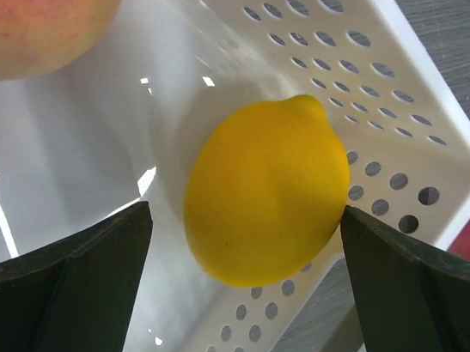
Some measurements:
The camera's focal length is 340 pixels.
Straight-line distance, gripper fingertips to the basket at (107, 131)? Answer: 6.7 centimeters.
